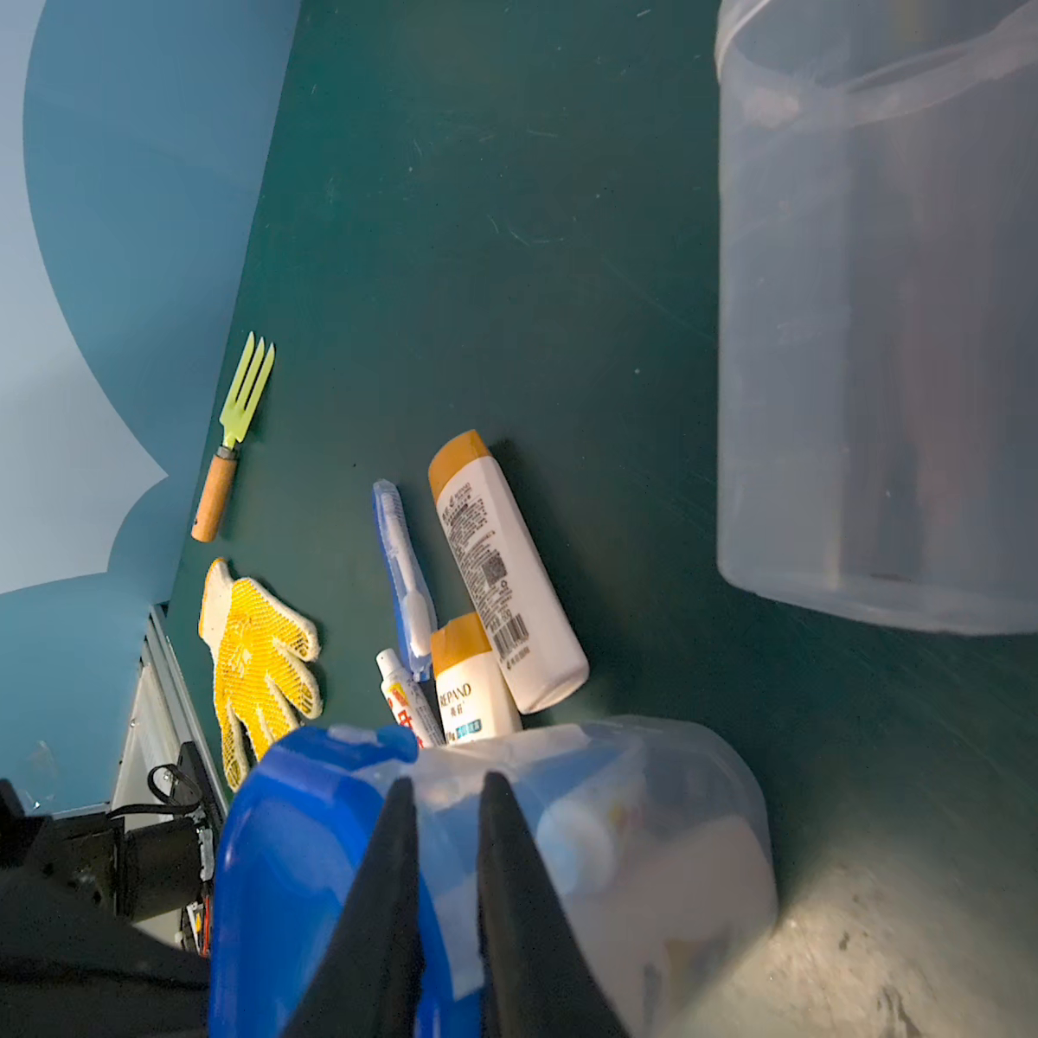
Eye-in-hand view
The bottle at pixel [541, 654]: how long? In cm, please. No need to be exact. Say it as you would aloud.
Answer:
twelve centimetres
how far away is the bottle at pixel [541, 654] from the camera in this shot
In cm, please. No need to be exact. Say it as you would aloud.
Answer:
twenty-three centimetres
